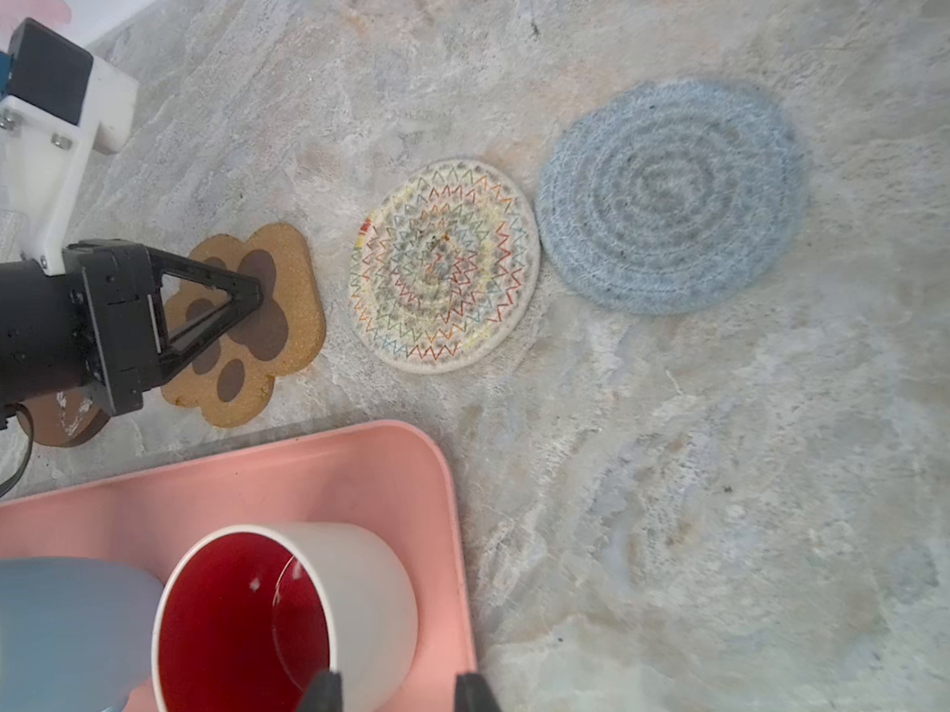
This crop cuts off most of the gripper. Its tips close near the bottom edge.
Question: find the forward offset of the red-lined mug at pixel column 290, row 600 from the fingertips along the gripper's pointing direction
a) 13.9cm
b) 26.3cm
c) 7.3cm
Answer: a

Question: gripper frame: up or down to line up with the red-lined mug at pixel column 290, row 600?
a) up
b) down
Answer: b

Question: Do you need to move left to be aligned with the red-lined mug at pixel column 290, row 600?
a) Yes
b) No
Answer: a

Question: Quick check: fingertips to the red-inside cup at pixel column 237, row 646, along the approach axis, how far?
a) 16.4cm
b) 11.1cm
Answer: b

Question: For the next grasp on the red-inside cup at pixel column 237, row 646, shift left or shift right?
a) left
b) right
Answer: a

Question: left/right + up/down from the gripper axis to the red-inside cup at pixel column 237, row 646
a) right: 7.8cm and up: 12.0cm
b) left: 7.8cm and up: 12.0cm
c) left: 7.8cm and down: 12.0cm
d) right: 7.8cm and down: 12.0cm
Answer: c

